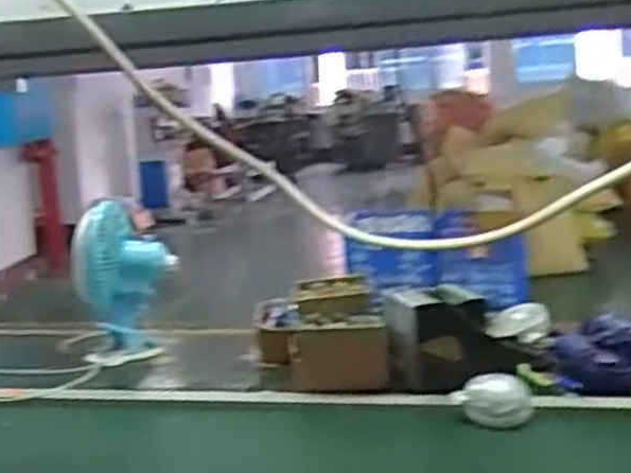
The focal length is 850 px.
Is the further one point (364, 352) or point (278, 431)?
point (364, 352)

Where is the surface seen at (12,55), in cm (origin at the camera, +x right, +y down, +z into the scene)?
(-43.9, -26.1, 117.0)

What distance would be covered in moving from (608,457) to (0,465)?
0.823 m

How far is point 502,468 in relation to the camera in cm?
113.7

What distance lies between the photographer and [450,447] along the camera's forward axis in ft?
3.898

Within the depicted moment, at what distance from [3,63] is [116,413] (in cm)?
56.8

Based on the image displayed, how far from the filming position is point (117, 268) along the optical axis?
151.4 centimetres

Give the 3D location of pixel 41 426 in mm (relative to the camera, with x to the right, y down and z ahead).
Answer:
(-424, 294, 1295)

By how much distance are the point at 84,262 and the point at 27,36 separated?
1.746 ft

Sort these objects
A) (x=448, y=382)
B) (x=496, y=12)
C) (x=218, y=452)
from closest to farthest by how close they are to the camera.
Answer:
(x=496, y=12) < (x=218, y=452) < (x=448, y=382)

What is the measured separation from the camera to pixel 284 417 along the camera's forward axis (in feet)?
4.235

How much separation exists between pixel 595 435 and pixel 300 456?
1.276 ft

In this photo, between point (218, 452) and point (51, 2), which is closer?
point (51, 2)

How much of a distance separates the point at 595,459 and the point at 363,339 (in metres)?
0.399

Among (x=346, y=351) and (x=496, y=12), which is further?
(x=346, y=351)

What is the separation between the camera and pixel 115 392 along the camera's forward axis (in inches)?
54.48

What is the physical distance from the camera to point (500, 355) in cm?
133.1

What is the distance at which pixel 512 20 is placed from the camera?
110.4cm

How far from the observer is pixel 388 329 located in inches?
53.10

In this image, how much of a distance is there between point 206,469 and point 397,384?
1.167 feet

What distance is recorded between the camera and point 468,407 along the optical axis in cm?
124.7

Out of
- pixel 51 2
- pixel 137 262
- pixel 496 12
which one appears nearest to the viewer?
pixel 51 2

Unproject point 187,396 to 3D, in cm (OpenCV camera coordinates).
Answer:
(-20.9, 25.6, 137.0)
